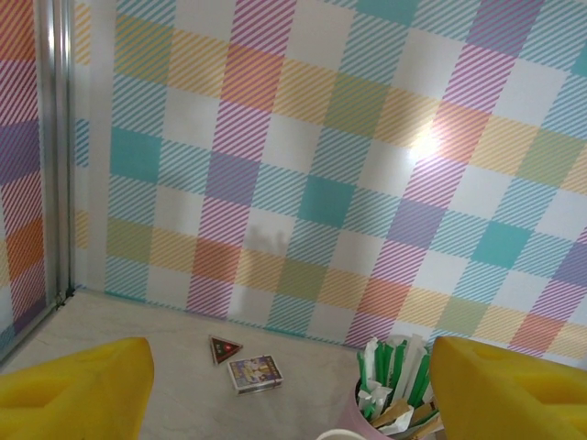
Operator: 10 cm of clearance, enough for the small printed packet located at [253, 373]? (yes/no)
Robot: Yes.
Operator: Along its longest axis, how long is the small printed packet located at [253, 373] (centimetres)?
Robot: Around 8 cm.
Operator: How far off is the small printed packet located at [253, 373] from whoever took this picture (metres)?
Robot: Around 0.62 m.
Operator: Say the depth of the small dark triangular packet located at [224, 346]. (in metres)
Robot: Around 0.68 m.
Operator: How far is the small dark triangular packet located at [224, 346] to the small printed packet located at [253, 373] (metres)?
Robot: Around 0.09 m.
